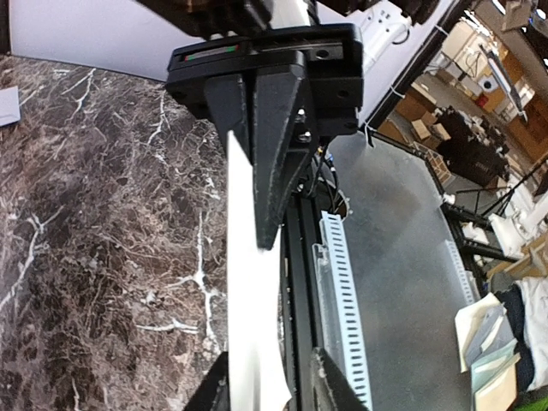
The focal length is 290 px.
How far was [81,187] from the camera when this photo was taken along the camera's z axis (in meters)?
0.354

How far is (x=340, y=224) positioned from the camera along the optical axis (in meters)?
0.505

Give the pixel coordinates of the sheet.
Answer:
(248, 300)

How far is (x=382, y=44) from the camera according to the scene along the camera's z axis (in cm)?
37.6

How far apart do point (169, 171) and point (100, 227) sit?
0.466 ft

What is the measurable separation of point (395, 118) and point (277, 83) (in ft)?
11.106

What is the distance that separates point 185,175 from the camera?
43.9 cm

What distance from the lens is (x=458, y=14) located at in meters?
0.472

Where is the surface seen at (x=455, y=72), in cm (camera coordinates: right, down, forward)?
(48.6, -34.7, 59.7)

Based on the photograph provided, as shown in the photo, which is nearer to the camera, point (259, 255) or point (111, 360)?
point (259, 255)

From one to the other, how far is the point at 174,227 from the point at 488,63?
69.7cm

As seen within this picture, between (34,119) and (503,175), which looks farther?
(503,175)

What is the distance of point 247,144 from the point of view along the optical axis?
0.398 ft

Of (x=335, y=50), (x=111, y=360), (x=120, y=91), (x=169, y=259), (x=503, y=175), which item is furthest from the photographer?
(x=503, y=175)

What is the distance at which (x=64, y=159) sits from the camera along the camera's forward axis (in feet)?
1.198

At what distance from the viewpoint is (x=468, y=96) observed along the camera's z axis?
4.159m

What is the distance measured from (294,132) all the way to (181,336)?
0.263m

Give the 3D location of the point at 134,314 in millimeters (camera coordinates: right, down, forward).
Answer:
(-149, 121, 292)
